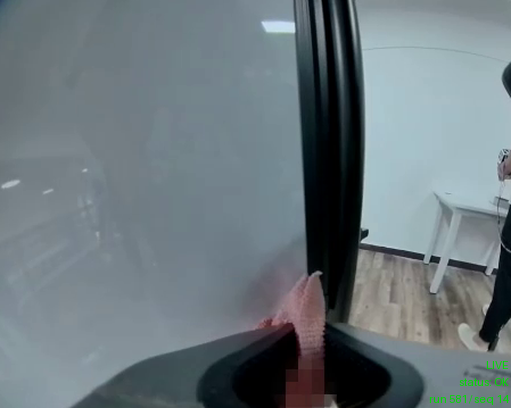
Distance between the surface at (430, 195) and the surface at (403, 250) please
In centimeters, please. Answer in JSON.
{"answer_cm": 56.4}

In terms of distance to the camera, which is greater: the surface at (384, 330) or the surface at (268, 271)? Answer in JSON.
{"answer": "surface at (384, 330)"}

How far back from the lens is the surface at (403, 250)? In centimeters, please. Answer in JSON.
{"answer_cm": 115.4}

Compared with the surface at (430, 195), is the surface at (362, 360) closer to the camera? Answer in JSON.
{"answer": true}

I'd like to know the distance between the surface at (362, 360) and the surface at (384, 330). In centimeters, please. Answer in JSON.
{"answer_cm": 108.7}

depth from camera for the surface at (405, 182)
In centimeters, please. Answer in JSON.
{"answer_cm": 109.6}

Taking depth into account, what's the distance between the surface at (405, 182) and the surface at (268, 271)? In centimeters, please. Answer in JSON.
{"answer_cm": 158.1}

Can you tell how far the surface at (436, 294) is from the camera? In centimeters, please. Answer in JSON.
{"answer_cm": 68.4}

